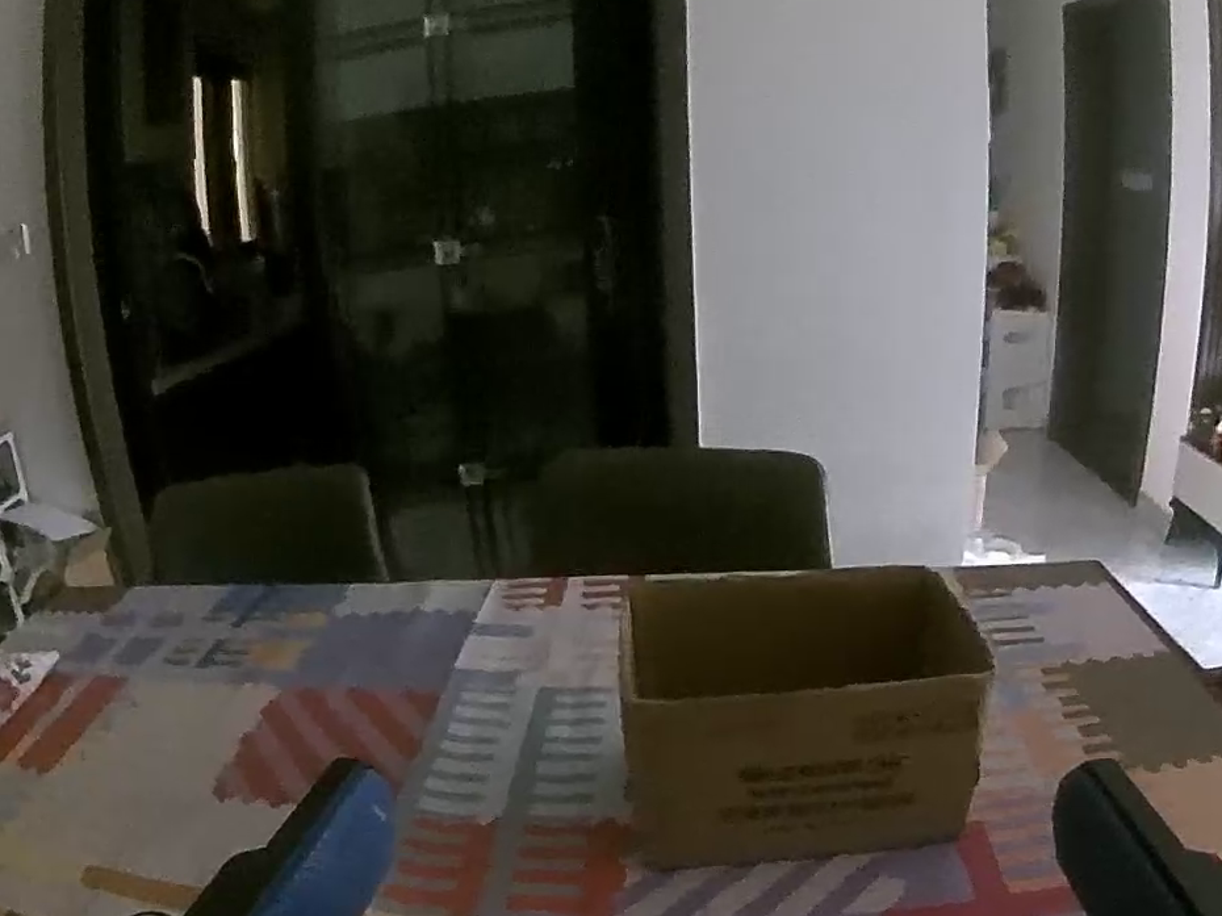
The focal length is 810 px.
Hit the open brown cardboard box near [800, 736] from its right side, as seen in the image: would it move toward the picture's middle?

yes

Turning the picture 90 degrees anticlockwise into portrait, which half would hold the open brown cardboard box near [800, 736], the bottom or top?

top

